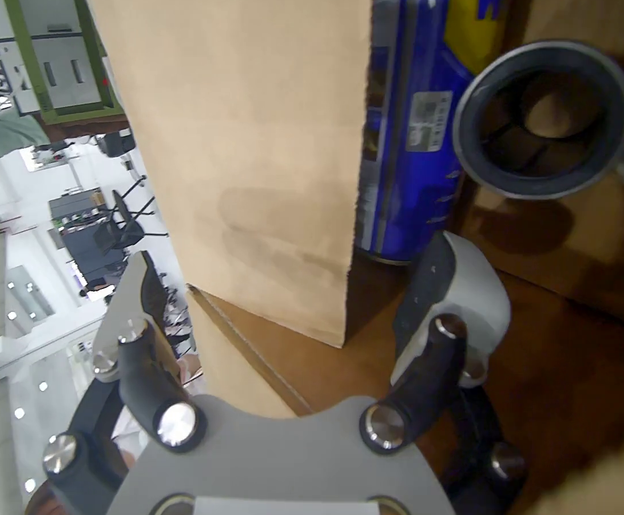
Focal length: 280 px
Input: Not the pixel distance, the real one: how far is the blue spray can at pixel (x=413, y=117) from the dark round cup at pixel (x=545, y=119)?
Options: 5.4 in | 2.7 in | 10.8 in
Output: 2.7 in
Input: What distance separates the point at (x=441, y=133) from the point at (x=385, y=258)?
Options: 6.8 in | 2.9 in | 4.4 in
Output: 2.9 in
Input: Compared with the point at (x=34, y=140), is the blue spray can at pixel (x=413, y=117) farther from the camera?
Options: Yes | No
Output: No
